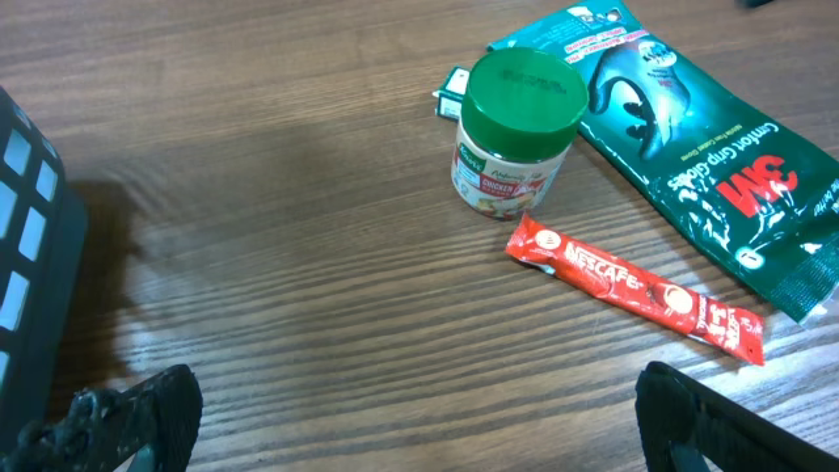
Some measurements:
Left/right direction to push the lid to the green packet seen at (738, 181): right.
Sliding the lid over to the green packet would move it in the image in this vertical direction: down.
